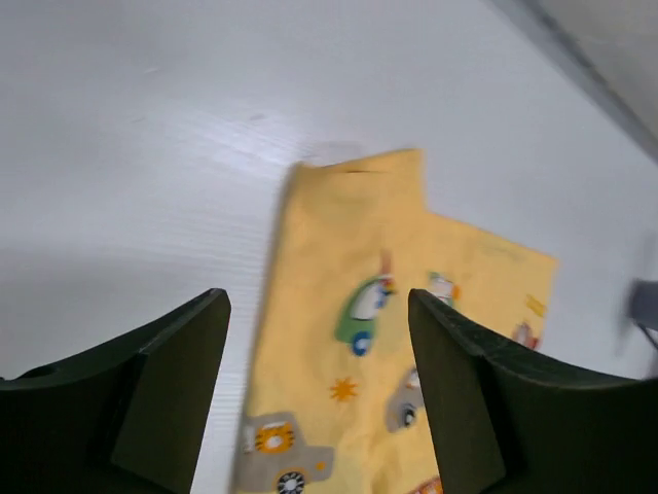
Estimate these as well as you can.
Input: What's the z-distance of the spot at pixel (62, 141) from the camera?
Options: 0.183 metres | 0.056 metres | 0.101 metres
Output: 0.183 metres
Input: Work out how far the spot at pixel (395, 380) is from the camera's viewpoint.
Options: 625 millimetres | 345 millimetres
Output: 345 millimetres
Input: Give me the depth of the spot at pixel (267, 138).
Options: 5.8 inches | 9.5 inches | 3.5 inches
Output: 9.5 inches
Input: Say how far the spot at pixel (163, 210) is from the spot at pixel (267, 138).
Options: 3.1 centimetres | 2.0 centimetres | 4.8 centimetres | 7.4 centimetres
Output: 7.4 centimetres
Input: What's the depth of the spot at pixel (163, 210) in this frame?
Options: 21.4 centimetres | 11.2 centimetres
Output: 21.4 centimetres
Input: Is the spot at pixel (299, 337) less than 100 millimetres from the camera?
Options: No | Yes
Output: No
